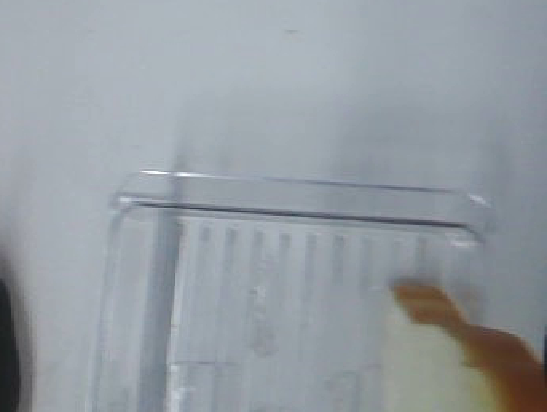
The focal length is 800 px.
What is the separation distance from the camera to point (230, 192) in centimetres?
32.9

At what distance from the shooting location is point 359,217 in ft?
1.07

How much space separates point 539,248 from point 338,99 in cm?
9.9

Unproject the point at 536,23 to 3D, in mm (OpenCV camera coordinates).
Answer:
(107, -74, 319)

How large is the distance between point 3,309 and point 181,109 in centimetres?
21.9

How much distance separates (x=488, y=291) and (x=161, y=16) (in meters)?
0.17

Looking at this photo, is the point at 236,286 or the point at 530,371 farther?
the point at 236,286

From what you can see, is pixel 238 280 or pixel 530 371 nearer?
pixel 530 371

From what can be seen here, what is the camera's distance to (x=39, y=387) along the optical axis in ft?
1.11

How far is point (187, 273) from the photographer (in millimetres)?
331

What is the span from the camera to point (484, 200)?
32.3 cm

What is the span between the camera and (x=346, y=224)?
326 millimetres

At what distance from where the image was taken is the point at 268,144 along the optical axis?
12.91 inches

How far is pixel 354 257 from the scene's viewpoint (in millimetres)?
327

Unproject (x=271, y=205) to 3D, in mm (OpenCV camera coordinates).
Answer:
(-1, 0, 328)

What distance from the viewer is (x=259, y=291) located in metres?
0.33

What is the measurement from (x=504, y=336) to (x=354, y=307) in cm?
9.8

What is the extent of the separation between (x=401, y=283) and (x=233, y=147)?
8.7 centimetres

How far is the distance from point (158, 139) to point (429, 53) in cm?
11.7

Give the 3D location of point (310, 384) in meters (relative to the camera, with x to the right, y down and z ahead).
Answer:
(0.015, 0.070, 0.330)
